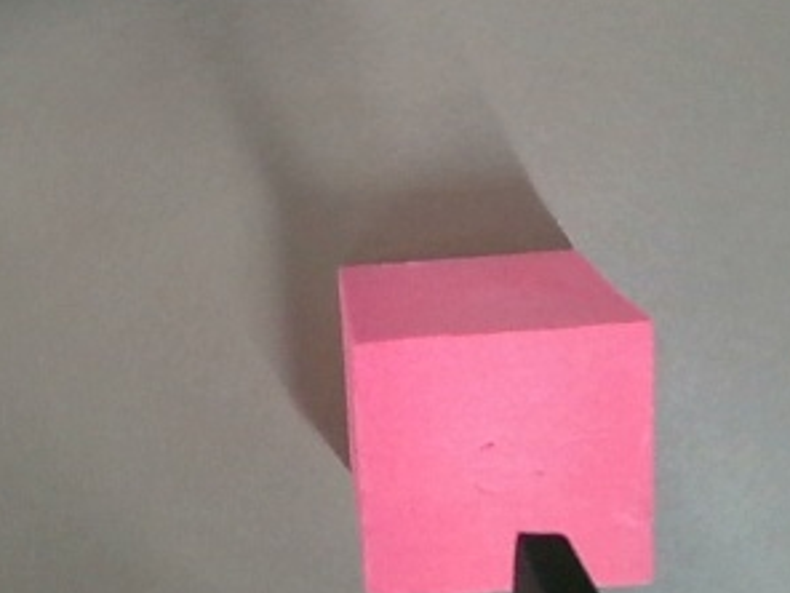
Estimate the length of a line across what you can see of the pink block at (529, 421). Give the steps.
Physical size ≈ 6.3 cm
Edge pixels: (352, 433), (653, 414)
Size in the image = √((653 - 352)² + (433 - 414)²) = 302 px
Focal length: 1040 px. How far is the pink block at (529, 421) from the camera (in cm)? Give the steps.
Depth = focal length · physical size / size in the image = 1040 · 6.3 / 302 = 21.7 cm
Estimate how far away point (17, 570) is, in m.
0.290
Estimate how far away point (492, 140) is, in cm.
26.3
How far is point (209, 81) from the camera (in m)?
0.262
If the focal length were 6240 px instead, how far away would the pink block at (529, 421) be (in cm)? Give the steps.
Depth = focal length · physical size / size in the image = 6240 · 6.3 / 302 = 130.2 cm
